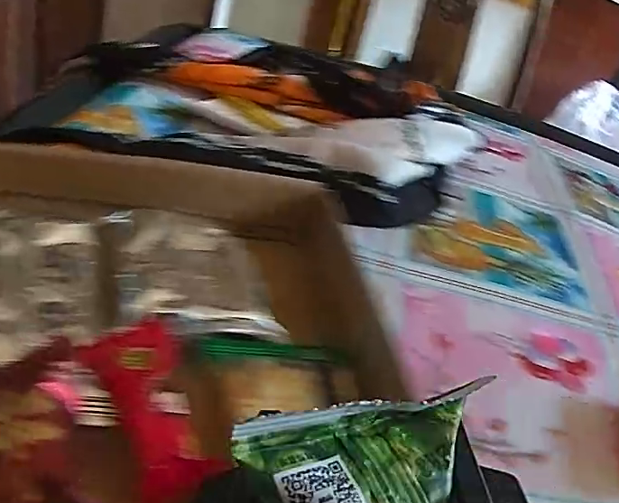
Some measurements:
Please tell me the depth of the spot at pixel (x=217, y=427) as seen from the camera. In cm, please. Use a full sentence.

The range from the camera to the spot at pixel (x=217, y=427) is 18.2 centimetres.

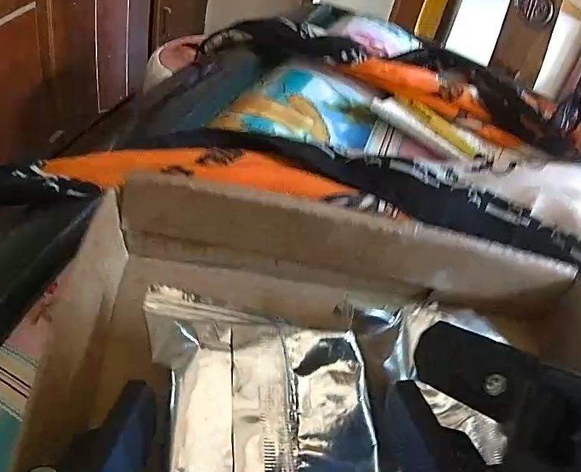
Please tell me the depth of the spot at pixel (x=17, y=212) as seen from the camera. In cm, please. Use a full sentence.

The range from the camera to the spot at pixel (x=17, y=212) is 18.3 centimetres.

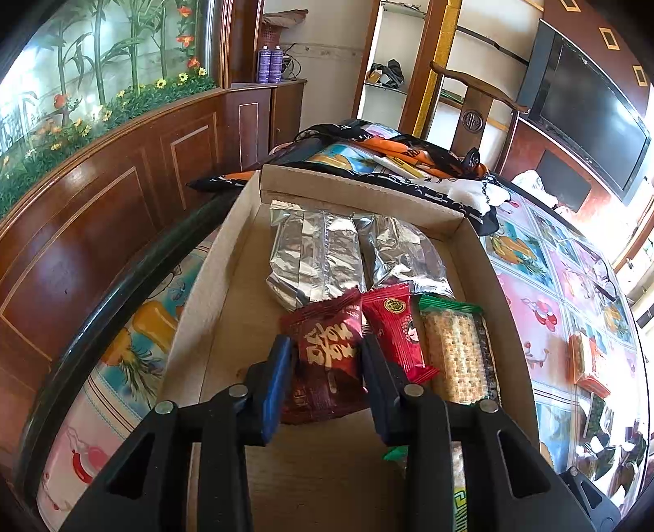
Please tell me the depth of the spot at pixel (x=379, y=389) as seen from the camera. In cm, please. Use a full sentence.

The range from the camera to the spot at pixel (x=379, y=389) is 7.9 centimetres.

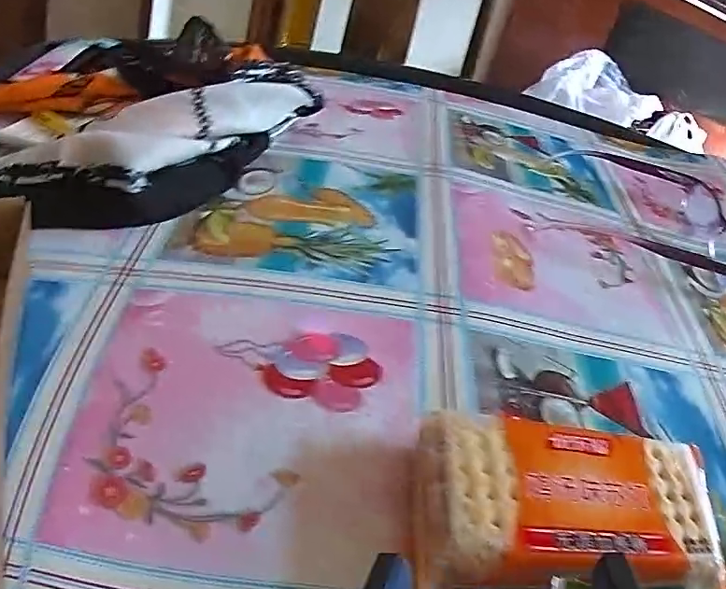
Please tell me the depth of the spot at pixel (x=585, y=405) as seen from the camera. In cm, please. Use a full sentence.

The range from the camera to the spot at pixel (x=585, y=405) is 23.0 centimetres.

